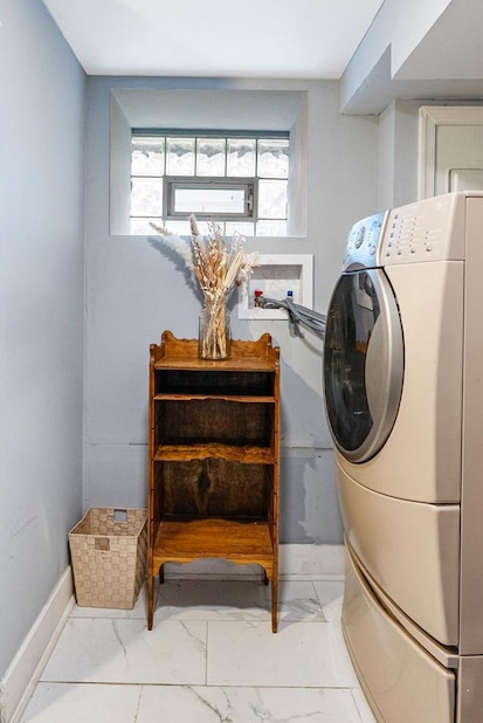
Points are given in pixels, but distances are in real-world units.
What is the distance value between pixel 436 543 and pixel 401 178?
147 cm

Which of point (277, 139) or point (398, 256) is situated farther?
point (277, 139)

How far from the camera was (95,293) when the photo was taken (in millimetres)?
2309

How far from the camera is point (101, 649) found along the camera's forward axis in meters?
1.91

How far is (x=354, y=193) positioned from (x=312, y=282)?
0.44 meters

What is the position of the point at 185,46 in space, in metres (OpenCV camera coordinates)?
(-0.22, -1.23, 1.91)

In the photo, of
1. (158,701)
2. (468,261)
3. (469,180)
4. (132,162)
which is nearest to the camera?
(468,261)

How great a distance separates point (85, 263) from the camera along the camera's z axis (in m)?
2.29

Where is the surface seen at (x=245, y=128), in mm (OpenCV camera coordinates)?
(16, -1129, 2417)

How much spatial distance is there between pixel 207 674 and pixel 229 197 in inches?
76.9

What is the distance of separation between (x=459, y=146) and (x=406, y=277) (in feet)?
3.77

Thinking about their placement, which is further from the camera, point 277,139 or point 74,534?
point 277,139

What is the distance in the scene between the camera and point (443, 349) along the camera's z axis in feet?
3.76

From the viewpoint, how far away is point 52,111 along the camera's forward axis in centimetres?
173

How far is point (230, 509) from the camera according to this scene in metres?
2.41

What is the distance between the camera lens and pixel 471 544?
1212mm

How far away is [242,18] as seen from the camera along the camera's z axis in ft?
5.59

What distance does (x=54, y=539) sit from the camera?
1969mm

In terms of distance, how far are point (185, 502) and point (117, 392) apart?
577 millimetres

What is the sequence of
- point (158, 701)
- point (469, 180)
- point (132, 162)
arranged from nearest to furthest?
1. point (158, 701)
2. point (469, 180)
3. point (132, 162)

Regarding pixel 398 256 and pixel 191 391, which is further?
pixel 191 391

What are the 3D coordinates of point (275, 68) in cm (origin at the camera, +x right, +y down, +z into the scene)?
(14, -125, 211)

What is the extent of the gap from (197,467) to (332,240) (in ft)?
3.88
